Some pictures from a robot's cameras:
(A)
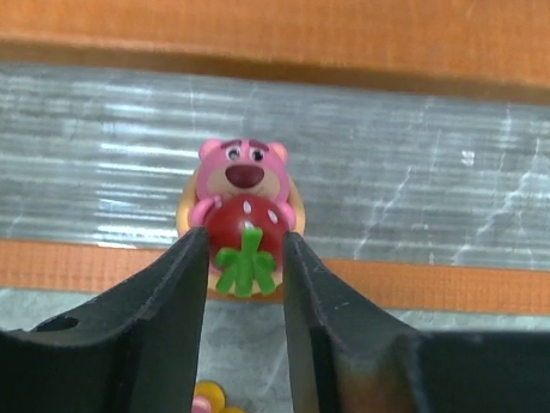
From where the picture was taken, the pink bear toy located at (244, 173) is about 175 millimeters away.
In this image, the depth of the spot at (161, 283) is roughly 98 millimeters.
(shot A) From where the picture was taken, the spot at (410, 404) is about 33 millimeters away.
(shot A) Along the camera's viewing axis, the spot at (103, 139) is 231 millimeters out.
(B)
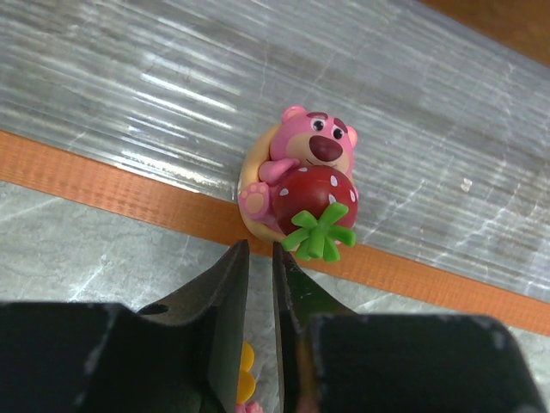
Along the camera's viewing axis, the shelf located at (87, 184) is 148 millimeters out.
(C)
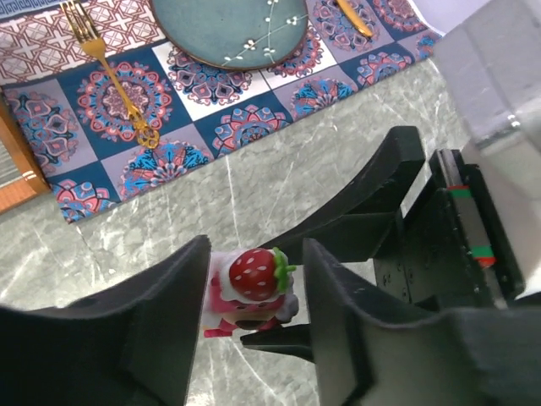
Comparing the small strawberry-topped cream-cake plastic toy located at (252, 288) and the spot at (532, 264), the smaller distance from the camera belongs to the spot at (532, 264).
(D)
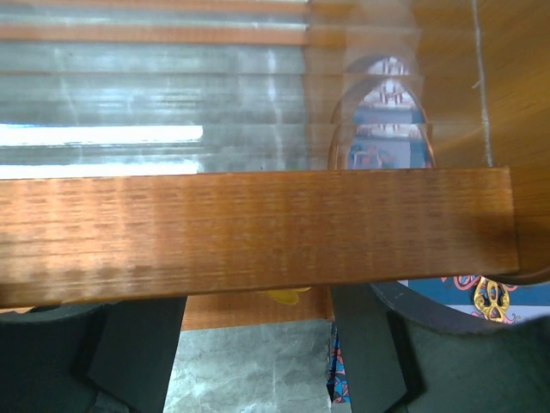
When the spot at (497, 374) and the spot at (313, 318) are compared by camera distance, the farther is the spot at (313, 318).
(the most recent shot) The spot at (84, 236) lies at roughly 52 millimeters from the camera.
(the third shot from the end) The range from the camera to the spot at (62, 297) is 165 millimeters.
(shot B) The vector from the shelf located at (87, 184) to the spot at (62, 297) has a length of 61 millimeters.
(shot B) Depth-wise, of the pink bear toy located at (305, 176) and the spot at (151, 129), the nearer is the pink bear toy located at (305, 176).
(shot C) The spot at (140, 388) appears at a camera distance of 74 millimeters.
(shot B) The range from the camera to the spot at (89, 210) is 169 millimeters.
